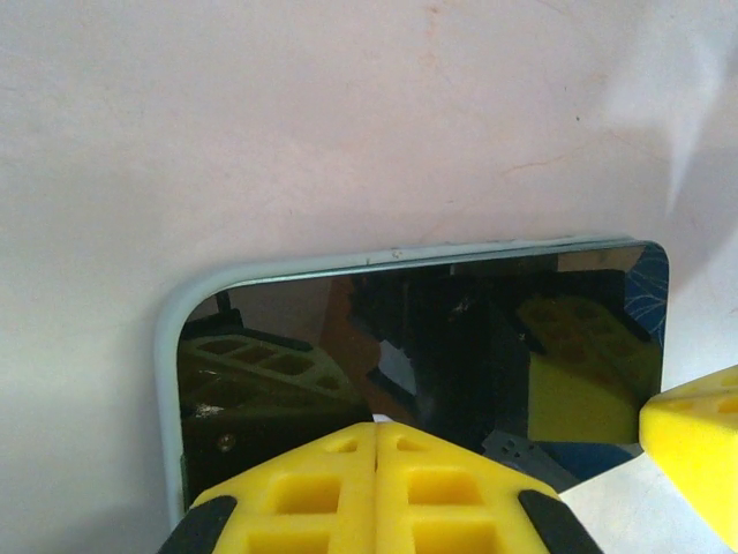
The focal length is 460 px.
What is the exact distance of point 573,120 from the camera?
0.443ft

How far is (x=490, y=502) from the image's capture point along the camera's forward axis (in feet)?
0.202

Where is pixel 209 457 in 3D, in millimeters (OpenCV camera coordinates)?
(-29, 33, 82)

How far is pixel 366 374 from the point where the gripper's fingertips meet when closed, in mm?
15

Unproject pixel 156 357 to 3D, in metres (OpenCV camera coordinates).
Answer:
(-0.037, 0.014, 0.078)

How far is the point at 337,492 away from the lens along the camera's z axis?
0.071 metres

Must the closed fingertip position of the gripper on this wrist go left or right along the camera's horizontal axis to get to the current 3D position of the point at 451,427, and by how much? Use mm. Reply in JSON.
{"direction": "right", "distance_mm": 19}

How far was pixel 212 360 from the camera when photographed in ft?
0.266

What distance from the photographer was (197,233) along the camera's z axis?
0.080 m

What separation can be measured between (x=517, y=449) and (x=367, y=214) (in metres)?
0.080

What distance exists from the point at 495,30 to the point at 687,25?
10.5 centimetres

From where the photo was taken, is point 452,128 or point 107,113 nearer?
point 107,113

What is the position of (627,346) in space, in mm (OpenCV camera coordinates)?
(84, 23, 146)

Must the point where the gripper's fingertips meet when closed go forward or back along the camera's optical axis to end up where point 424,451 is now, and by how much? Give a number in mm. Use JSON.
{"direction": "back", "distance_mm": 17}

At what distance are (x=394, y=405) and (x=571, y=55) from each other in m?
0.112

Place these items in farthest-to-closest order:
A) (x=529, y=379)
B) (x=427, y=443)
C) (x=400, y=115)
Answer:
1. (x=529, y=379)
2. (x=400, y=115)
3. (x=427, y=443)

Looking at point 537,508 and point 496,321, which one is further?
point 496,321

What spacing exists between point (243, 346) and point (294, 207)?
0.029 meters

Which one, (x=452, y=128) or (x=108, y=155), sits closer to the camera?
(x=108, y=155)

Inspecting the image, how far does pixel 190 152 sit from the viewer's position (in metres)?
0.078

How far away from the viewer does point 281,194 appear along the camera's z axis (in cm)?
8.8

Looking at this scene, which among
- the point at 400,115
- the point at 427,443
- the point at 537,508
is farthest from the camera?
the point at 400,115

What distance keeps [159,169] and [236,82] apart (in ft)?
0.069

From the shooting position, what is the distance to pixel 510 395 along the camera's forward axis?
4.76 inches

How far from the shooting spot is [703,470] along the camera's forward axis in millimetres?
122

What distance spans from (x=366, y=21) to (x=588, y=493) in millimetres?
163

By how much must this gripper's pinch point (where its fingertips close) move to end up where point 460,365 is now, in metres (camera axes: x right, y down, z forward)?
(0.021, -0.013, 0.018)
